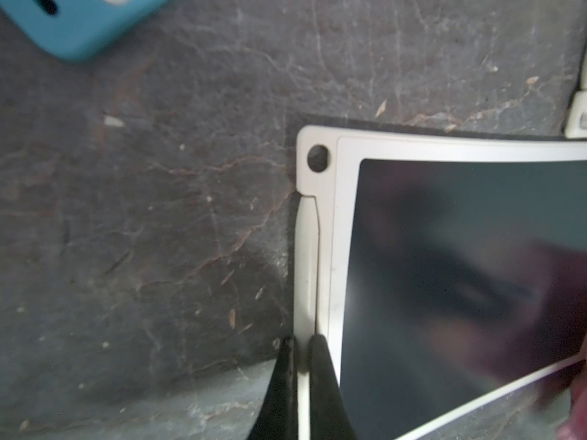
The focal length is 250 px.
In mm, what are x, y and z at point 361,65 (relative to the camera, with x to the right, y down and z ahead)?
(21, -45, 75)

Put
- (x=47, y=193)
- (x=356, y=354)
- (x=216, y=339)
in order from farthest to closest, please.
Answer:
(x=356, y=354), (x=216, y=339), (x=47, y=193)

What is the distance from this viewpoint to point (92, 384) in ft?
0.259

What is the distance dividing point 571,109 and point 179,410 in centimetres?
20.2

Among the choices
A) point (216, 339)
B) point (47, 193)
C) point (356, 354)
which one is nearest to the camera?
point (47, 193)

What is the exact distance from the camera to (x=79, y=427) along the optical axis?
0.081 meters

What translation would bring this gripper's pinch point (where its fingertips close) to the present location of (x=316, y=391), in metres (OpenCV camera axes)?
(0.003, -0.004, -0.027)

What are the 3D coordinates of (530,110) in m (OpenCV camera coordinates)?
(0.101, -0.044, 0.100)

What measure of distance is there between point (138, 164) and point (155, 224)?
1.6 cm

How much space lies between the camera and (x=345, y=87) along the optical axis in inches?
2.97

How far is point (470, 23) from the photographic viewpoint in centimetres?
8.2

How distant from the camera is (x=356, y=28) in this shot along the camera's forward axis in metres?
0.072

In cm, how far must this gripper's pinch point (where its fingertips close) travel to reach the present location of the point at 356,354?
2.8

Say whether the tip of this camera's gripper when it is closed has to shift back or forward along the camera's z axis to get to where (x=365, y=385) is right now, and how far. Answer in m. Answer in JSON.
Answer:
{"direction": "forward", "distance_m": 0.020}

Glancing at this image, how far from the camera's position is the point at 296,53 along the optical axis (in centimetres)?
6.9

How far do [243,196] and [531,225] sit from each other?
0.458 ft

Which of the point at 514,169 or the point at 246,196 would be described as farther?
the point at 514,169

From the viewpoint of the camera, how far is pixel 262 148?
74 mm

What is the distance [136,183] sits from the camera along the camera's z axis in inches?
2.64

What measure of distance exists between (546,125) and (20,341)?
20.3 cm

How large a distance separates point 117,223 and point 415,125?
99mm

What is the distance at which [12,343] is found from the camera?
6.9cm

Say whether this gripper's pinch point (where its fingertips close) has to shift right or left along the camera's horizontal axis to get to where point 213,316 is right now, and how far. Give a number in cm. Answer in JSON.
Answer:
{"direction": "left", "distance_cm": 3.0}

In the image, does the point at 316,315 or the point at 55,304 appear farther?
the point at 316,315

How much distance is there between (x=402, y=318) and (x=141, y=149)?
0.116 meters

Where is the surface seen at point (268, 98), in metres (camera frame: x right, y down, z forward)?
(-0.007, -0.033, 0.070)
